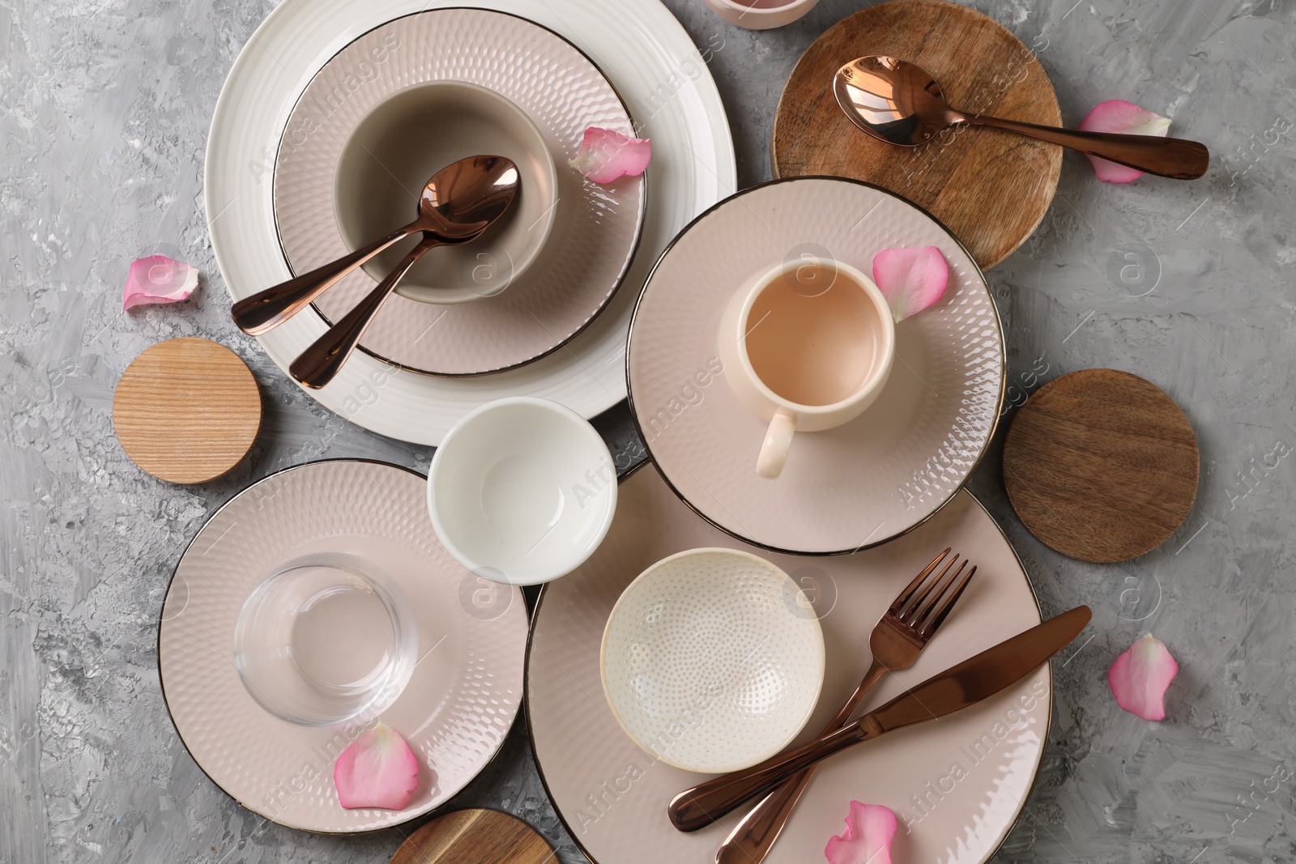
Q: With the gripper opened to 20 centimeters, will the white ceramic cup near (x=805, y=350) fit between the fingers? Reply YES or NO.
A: YES.
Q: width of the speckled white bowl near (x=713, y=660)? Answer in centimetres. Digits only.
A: 10.9
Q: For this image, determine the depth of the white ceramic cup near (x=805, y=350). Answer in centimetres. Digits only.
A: 43.6
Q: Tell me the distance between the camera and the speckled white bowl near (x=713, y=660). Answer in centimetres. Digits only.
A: 45.3
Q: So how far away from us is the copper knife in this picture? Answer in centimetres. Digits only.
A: 44.4
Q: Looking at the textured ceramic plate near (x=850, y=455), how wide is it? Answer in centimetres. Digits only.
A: 17.2
